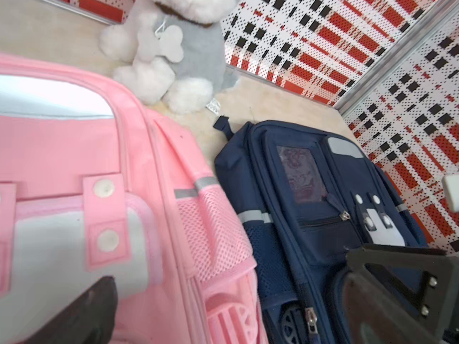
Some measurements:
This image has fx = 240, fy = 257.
Q: A person stands in front of the camera, facing it. Which of their hands, left or right, is nearer to the navy backpack at (315, 202)?
A: Left.
Q: If the camera had to dodge the navy backpack at (315, 202), which way should it dodge, left or right?
A: Left.
Q: Suppose the image is mirrored top-to-bottom; is the grey strip at (203, 181) then positioned higher in it than the navy strap at (222, 125)?
A: Yes.
